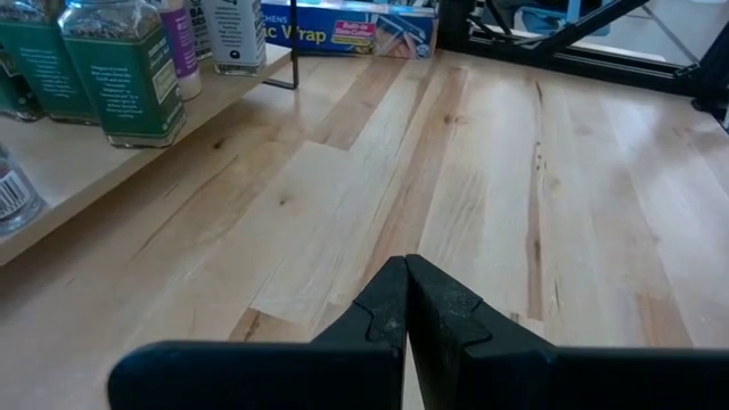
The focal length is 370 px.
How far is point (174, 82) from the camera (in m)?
0.259
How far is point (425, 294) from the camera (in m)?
0.079
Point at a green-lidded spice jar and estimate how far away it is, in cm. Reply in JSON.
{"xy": [115, 34], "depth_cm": 20.5}
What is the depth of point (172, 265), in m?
0.238
